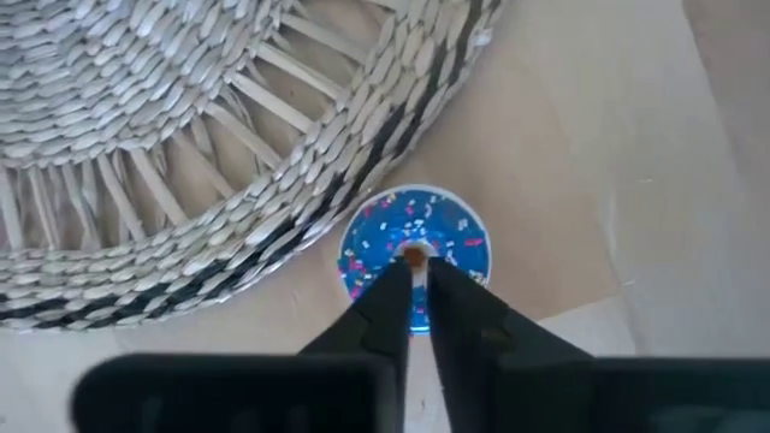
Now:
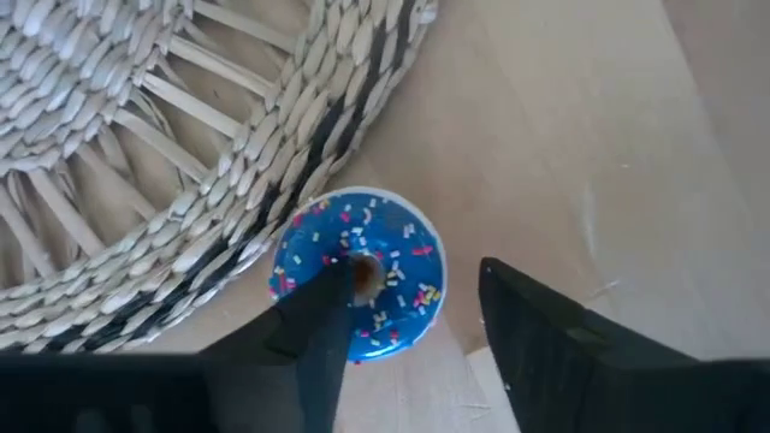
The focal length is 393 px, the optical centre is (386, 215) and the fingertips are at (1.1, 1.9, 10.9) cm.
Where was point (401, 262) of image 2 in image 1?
[454, 251]
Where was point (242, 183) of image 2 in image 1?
[310, 172]
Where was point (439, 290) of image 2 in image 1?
[485, 276]
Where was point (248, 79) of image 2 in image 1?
[322, 84]
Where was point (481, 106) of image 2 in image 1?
[525, 119]
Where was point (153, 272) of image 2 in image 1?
[228, 243]
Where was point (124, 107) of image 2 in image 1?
[214, 101]
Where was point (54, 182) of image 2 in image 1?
[151, 160]
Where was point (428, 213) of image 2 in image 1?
[477, 209]
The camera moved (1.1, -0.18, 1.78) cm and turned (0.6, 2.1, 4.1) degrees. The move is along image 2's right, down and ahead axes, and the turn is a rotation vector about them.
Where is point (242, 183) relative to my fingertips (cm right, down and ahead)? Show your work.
In image 1: (310, 172)
Lens distortion: small
Corrected for the turn = (310, 172) rotated by (-0.6, -2.1, -4.1) degrees = (292, 182)
Disparity in x = 292 - 242 = 50 px
Pixels from centre = 292 - 386 = -94 px
Depth = (focal length × move right - pixels from centre × move ahead) / disparity = (393 × 1.1 - (-94) × 1.78) / 50 = (432.3 - (-167.32)) / 50 = 599.62 / 50 = 12.0 cm
Right of the camera = (x - centre x) × depth / focal length = (242 - 386) × 12.0 / 393 = -4.4 cm
Down from the camera = (y - centre y) × depth / focal length = (183 - 215) × 12.0 / 393 = -1.0 cm
From the fingertips = (right, down, depth) - fingertips = (-4.4, -1.0, 12.0) - (1.1, 1.9, 10.9) = (-5.5, -2.9, 1.1) cm
Between the fingers? no
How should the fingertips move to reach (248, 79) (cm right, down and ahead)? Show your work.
In image 1: (322, 84)
Lens distortion: small
Corrected for the turn = (322, 84) rotated by (-0.6, -2.1, -4.1) degrees = (298, 93)
Disparity in x = 298 - 248 = 50 px
Pixels from centre = 298 - 386 = -88 px
Depth = (focal length × move right - pixels from centre × move ahead) / disparity = (393 × 1.1 - (-88) × 1.78) / 50 = (432.3 - (-156.64)) / 50 = 588.94 / 50 = 11.8 cm
Right of the camera = (x - centre x) × depth / focal length = (248 - 386) × 11.8 / 393 = -4.1 cm
Down from the camera = (y - centre y) × depth / focal length = (79 - 215) × 11.8 / 393 = -4.1 cm
From the fingertips = (right, down, depth) - fingertips = (-4.1, -4.1, 11.8) - (1.1, 1.9, 10.9) = (-5.2, -6.0, 0.9) cm
Between the fingers? no
